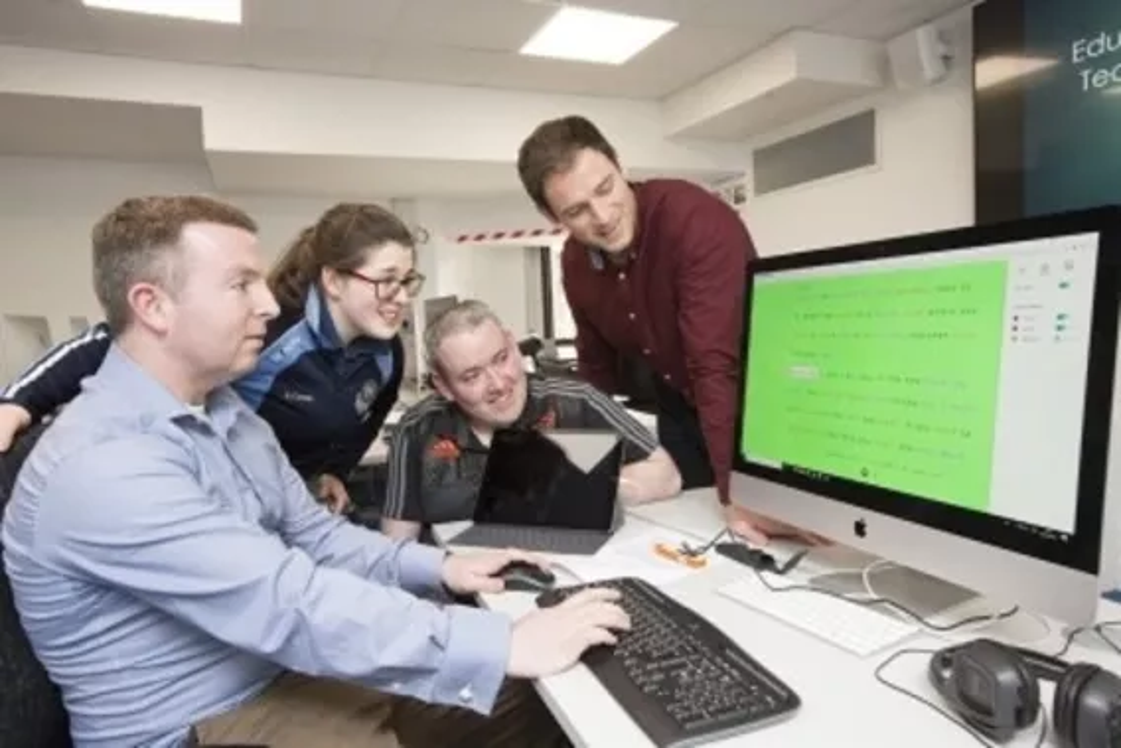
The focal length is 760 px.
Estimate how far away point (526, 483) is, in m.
1.41
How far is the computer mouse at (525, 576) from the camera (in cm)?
114.6
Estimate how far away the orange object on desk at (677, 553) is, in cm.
119.8
